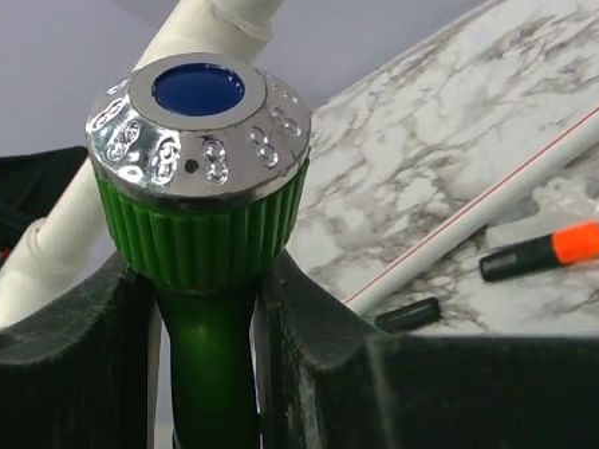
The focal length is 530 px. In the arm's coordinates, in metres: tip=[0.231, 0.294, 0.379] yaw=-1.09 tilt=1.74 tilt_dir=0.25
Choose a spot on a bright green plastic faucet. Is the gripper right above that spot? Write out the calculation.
Bright green plastic faucet: at (204, 252)
Where the gripper would land: right of the image
Gap right in the image ≈ 0.031 m (measured parallel to the ground, though from here the point appears left of the landing spot)
Gap up in the image ≈ -0.044 m
Image right, in the arm's axes = (cos(yaw), sin(yaw)) = (cos(-1.09), sin(-1.09)) = (0.462, -0.887)
Image up, in the arm's axes = (-sin(yaw), cos(yaw)) = (0.887, 0.462)
Move = gap right × image right + gap up × image up = 0.031 × (0.462, -0.887) + (-0.044) × (0.887, 0.462) = (-0.025, -0.048) m
New position = tip + move = (0.231, 0.294) + (-0.025, -0.048) = (0.206, 0.246) m
Length of the move = √((-0.025)² + (-0.048)²) = 0.054 m
Lined up (within 0.02 m)? 0.054 ≥ 0.02, so no
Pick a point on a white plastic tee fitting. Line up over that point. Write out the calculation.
White plastic tee fitting: at (211, 16)
Where the gripper would land: right of the image
Gap right in the image ≈ 0.040 m (measured parallel to the ground, though from here the point appears left of the landing spot)
Gap up in the image ≈ 0.057 m
Image right, in the arm's axes = (cos(yaw), sin(yaw)) = (cos(-1.09), sin(-1.09)) = (0.462, -0.887)
Image up, in the arm's axes = (-sin(yaw), cos(yaw)) = (0.887, 0.462)
Move = gap right × image right + gap up × image up = 0.040 × (0.462, -0.887) + 0.057 × (0.887, 0.462) = (0.069, -0.009) m
New position = tip + move = (0.231, 0.294) + (0.069, -0.009) = (0.300, 0.285) m
Length of the move = √(0.069² + (-0.009)²) = 0.070 m
Lined up already (within 0.02 m)? 0.070 ≥ 0.02, so no
